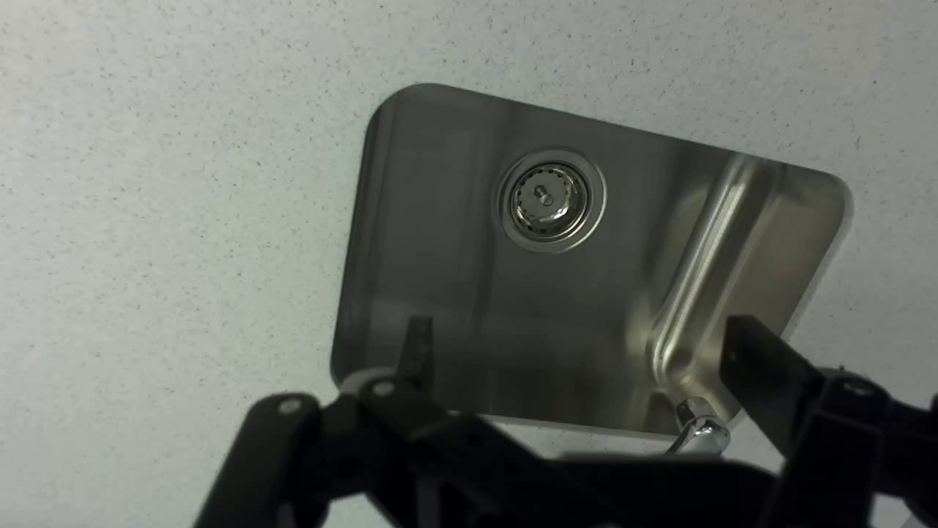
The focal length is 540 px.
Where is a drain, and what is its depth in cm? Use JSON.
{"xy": [552, 196], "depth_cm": 57.1}
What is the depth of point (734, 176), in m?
0.530
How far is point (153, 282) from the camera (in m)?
0.387
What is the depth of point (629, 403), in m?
0.586
